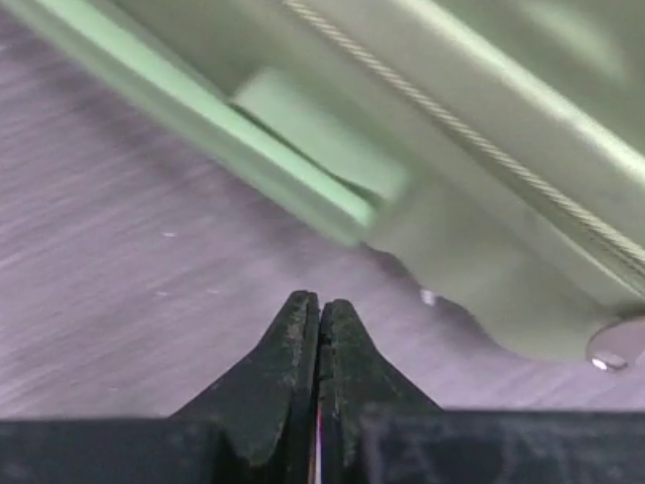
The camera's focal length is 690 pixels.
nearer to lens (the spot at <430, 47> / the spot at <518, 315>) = the spot at <430, 47>
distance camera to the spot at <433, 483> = 32 millimeters
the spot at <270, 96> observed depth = 162 millimeters
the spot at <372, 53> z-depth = 127 millimeters
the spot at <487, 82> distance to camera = 113 millimeters
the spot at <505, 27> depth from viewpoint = 107 millimeters
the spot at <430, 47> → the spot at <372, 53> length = 14 millimeters
